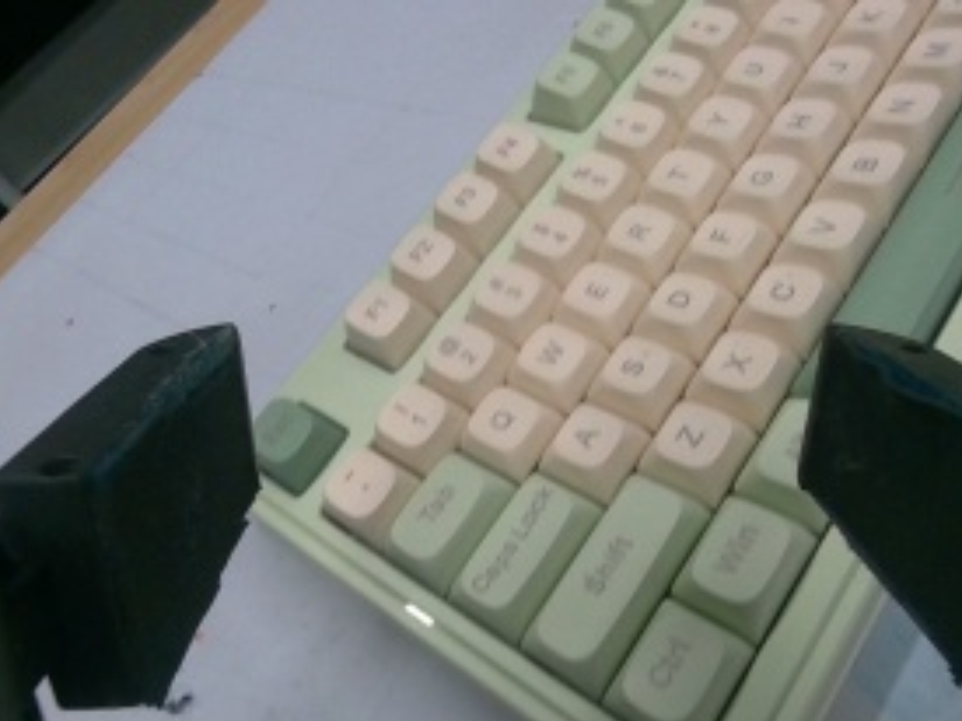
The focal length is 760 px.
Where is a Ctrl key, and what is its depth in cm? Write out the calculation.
Position in the image: (687, 659)
Endpoints: (633, 655), (721, 705)
Size in pixels = sqrt((721 - 633)**2 + (705 - 655)**2) = 101 px
Physical size ~ 1.6 cm
Distance = focal length * physical size / size in pixels = 760 * 1.6 / 101 = 12.0 cm
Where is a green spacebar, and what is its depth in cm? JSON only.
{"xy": [939, 232], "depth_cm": 15.2}
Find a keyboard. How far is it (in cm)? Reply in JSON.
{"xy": [771, 166], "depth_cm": 17.4}
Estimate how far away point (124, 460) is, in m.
0.072
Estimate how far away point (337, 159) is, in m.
0.298
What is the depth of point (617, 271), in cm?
17.4
